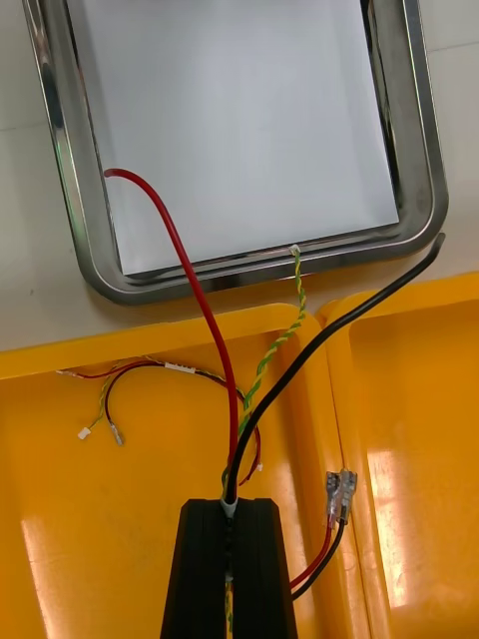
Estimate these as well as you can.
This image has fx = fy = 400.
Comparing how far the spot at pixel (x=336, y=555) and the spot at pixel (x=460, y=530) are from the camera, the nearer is the spot at pixel (x=336, y=555).
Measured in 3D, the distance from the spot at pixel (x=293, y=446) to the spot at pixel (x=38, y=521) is 0.21 m.
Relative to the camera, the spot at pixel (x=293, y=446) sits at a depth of 0.31 m.
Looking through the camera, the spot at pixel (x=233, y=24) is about 0.28 m away.
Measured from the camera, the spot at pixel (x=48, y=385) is 0.30 m away.
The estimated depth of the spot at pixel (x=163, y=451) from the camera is 0.31 m.
